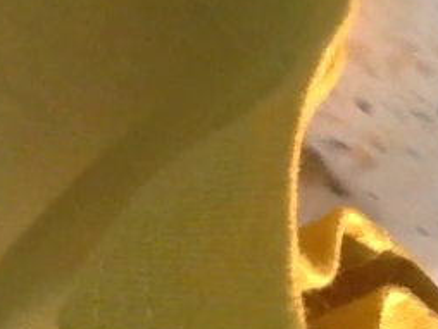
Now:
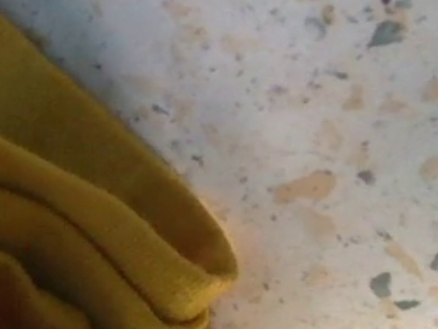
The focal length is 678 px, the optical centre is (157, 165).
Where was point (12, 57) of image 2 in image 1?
out of view
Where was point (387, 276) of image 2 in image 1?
out of view
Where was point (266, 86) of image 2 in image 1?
out of view
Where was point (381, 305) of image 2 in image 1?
out of view
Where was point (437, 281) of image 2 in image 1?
out of view
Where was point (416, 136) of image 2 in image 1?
out of view
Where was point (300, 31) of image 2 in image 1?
out of view
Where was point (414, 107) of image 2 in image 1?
out of view
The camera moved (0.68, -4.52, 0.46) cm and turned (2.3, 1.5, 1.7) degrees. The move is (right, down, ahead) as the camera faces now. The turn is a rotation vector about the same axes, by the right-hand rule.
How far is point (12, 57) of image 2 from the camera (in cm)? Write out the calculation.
In image 1: out of view, so can't triangulate
Depth ≈ 8.4 cm
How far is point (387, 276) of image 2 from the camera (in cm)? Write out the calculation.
In image 1: out of view, so can't triangulate
Depth ≈ 7.9 cm
